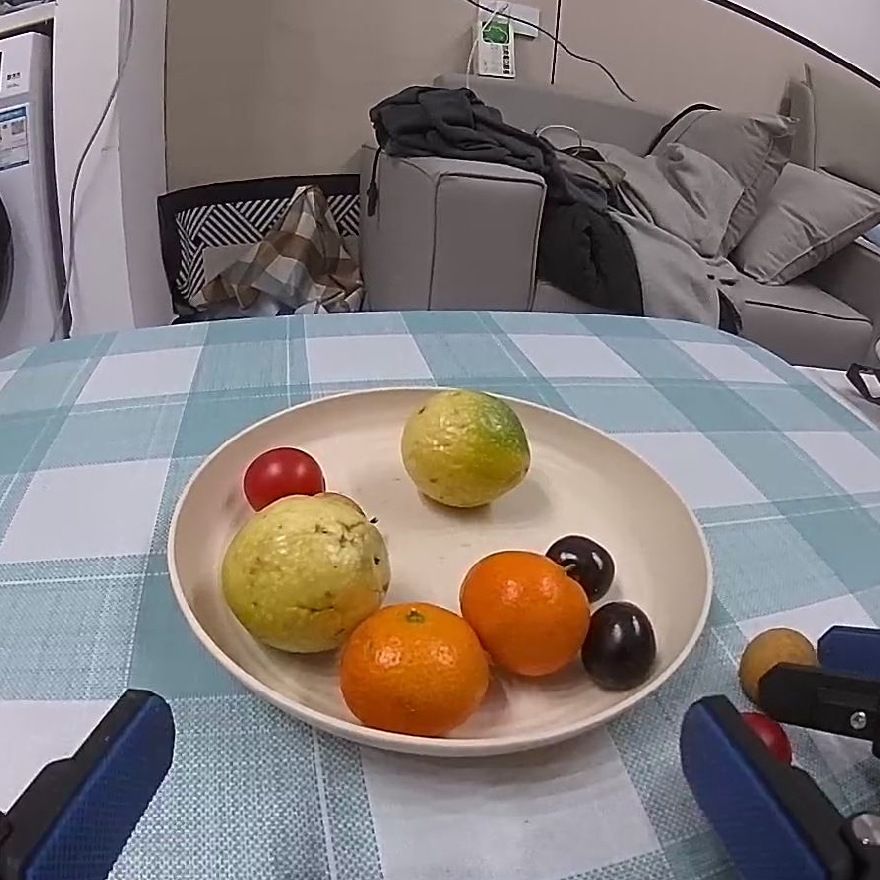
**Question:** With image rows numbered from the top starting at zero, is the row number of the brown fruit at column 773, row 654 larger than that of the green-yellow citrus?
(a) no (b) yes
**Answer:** b

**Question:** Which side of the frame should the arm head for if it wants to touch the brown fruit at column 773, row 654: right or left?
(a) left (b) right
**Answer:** b

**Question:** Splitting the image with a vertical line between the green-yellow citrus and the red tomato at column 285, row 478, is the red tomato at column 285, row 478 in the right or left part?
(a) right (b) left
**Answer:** b

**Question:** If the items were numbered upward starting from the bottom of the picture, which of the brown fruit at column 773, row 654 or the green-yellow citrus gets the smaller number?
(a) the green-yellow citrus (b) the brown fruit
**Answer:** b

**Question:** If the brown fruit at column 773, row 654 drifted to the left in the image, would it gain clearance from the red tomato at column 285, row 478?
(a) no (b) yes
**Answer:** a

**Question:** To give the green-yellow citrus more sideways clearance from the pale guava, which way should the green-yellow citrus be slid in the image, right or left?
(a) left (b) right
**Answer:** b

